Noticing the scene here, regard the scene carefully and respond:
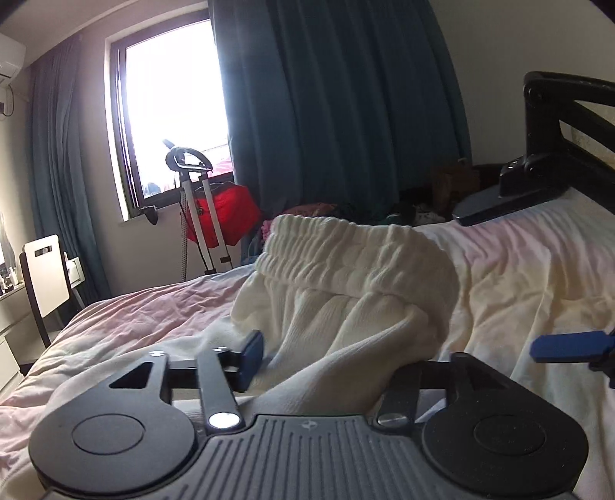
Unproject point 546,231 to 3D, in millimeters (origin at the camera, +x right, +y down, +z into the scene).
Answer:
(553, -90, 496)

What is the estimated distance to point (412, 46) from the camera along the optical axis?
140.2 centimetres

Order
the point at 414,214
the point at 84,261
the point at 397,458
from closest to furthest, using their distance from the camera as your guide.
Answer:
the point at 397,458, the point at 414,214, the point at 84,261

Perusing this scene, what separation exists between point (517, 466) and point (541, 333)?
30.7 centimetres

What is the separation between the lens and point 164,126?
1.546m

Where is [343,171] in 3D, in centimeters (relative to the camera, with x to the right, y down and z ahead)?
(19.4, -57.3, 158.9)

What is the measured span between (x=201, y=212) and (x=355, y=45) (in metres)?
1.396

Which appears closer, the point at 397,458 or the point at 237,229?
the point at 397,458

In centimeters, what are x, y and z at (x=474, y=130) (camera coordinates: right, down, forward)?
(113.7, -96.9, 157.9)

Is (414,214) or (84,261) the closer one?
(414,214)

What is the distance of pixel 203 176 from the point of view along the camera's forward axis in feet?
4.092

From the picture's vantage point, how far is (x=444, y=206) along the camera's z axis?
147.8 centimetres

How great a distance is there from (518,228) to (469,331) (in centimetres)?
41.8

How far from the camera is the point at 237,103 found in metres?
1.403

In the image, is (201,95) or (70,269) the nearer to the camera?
(70,269)

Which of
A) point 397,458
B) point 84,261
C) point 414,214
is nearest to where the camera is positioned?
point 397,458

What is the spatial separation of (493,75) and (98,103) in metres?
2.570

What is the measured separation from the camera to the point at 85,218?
1.431 m

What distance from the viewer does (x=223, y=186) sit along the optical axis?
1.289 metres

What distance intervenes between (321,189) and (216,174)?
64.6cm

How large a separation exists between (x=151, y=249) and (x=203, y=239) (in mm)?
723

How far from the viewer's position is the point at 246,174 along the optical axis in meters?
1.499

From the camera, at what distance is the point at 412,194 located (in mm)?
1664
